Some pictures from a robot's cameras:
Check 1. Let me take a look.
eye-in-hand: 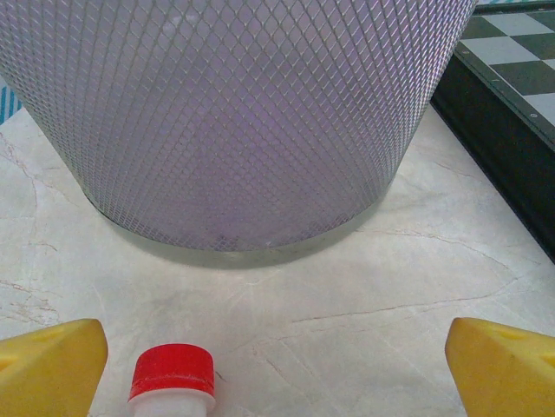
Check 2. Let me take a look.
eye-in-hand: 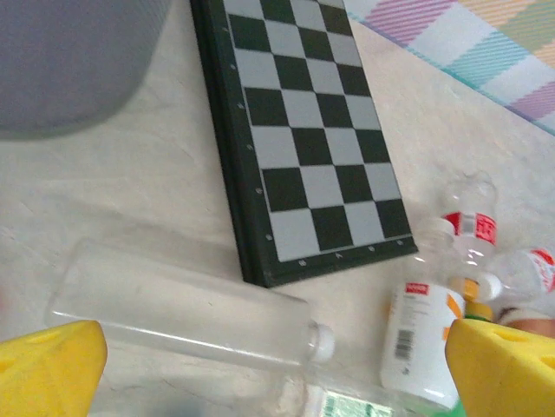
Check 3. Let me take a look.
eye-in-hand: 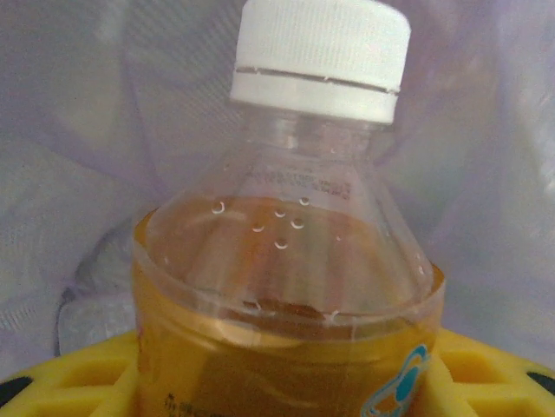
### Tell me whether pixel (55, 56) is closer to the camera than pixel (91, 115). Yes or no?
yes

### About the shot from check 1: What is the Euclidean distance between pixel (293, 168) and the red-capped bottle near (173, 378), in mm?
83

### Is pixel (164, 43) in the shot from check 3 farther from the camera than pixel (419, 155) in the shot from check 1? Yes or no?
no

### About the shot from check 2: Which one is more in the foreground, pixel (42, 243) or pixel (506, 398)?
pixel (506, 398)

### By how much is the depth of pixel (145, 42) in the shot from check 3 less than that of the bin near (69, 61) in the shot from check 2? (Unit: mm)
69

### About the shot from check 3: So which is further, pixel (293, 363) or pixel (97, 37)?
pixel (97, 37)

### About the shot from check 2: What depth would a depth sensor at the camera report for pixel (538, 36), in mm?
503

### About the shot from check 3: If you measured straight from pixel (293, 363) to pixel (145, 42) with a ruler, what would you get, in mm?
106

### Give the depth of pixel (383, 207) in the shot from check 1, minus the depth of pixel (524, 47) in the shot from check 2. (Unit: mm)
-317

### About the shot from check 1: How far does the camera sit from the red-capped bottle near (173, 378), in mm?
116

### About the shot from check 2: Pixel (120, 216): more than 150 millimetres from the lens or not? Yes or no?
yes

